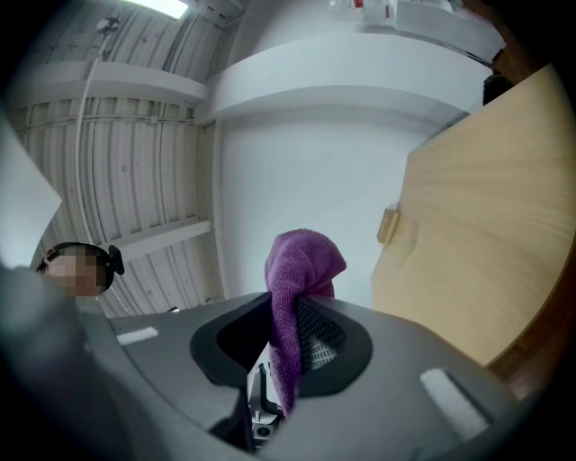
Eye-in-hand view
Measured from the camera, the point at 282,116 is 946 millimetres away.
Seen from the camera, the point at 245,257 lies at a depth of 1597 millimetres.
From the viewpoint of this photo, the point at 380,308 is 585 millimetres away.
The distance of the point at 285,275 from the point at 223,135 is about 1697 millimetres.
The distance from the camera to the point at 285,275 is 97 millimetres.
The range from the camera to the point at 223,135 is 1263 millimetres.
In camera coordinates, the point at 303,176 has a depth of 1019 millimetres.
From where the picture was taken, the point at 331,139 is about 847 millimetres away.
